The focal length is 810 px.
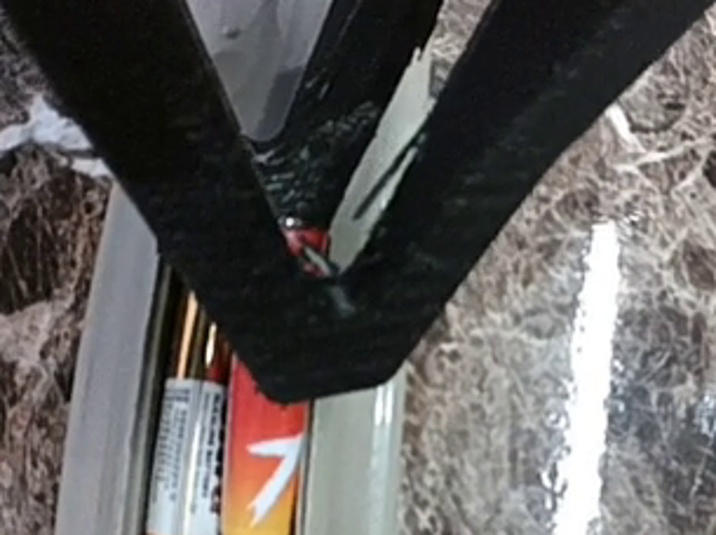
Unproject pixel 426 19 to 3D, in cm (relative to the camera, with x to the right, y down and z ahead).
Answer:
(0.8, -3.1, 9.7)

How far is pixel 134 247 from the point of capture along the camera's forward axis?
0.115 m

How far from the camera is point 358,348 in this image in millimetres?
83

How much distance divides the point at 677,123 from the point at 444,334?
2.60 inches

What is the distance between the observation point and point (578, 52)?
0.193 ft

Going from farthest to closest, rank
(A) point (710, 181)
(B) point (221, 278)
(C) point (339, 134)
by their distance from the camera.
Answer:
1. (A) point (710, 181)
2. (C) point (339, 134)
3. (B) point (221, 278)

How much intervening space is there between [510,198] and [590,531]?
74 millimetres

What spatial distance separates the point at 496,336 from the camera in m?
0.133

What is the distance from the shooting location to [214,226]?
0.064 meters

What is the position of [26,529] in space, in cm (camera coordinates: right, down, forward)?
(-5.5, 4.1, 11.9)

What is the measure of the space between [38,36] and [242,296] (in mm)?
33

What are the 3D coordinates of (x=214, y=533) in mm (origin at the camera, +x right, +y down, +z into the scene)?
(-20, 35, 102)

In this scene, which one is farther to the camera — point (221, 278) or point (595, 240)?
point (595, 240)

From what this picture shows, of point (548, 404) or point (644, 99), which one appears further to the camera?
point (644, 99)

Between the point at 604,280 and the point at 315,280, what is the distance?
0.078 metres

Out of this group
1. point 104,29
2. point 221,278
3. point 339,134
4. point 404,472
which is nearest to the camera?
point 104,29

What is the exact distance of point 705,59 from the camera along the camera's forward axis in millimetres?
157

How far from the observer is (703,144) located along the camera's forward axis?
0.149 meters

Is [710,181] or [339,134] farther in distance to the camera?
[710,181]

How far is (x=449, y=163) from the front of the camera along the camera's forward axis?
0.070 meters

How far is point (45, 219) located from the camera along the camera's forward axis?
13.8 centimetres

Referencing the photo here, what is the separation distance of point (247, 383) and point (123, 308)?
2.2 centimetres

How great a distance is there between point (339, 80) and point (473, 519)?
0.070m
